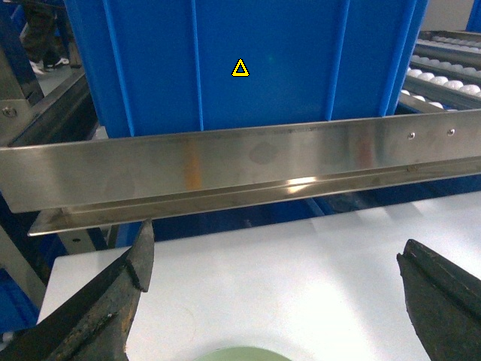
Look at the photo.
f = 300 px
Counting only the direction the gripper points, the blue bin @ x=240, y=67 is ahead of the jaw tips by 22 centimeters.
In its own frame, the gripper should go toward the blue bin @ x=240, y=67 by 1 centimeter left and 2 centimeters up.
